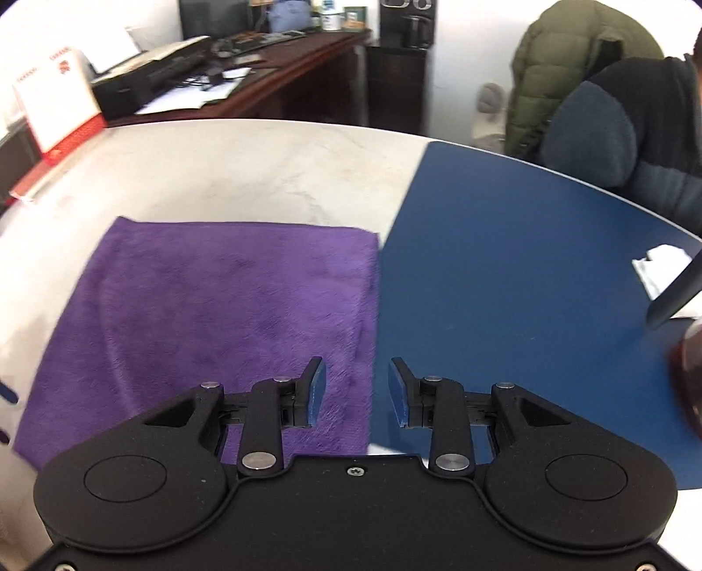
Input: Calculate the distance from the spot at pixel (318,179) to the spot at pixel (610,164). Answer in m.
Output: 0.532
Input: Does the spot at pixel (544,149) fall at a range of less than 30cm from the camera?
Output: no
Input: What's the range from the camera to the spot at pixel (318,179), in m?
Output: 0.355
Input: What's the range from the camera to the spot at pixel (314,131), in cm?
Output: 43.3
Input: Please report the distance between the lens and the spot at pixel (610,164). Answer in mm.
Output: 434
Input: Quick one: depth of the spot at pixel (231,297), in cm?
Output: 25.5
